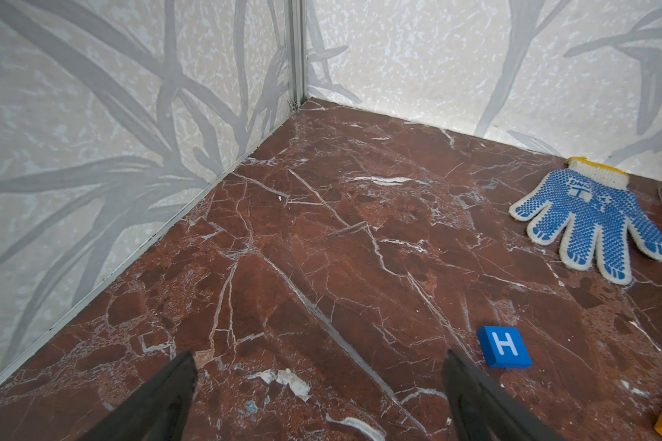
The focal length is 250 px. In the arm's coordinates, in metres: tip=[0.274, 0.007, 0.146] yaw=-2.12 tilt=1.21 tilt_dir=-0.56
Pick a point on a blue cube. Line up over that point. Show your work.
Blue cube: pixel (505, 352)
Where the gripper would land: (309, 419)
Gap right in the picture ≈ 0.168 m
Gap up in the picture ≈ 0.041 m
Picture right, in the arm's axes = (cos(yaw), sin(yaw)) = (cos(-2.12), sin(-2.12)) = (-0.522, -0.853)
Picture up, in the arm's axes = (-sin(yaw), cos(yaw)) = (0.853, -0.522)
Move = gap right × picture right + gap up × picture up = 0.168 × (-0.522, -0.853) + 0.041 × (0.853, -0.522) = (-0.053, -0.165) m
New position = tip + move = (0.274, 0.007) + (-0.053, -0.165) = (0.221, -0.158) m
Distance to move = √((-0.053)² + (-0.165)²) = 0.173 m
Lined up already (within 0.02 m)? 0.173 ≥ 0.02, so no
